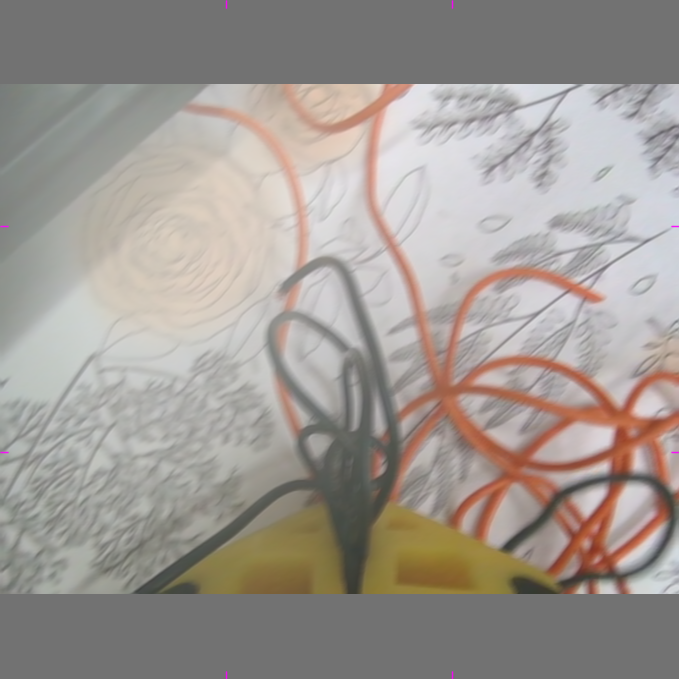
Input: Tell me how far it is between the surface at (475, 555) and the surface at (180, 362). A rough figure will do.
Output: 7 cm
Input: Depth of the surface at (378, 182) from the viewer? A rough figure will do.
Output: 11 cm
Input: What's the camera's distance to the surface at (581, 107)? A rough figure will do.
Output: 11 cm
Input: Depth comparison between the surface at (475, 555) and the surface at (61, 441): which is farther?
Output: The surface at (61, 441)
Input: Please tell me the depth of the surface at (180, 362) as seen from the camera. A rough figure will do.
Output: 10 cm
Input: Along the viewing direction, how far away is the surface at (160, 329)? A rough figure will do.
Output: 10 cm
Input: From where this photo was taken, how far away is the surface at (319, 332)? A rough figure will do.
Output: 10 cm
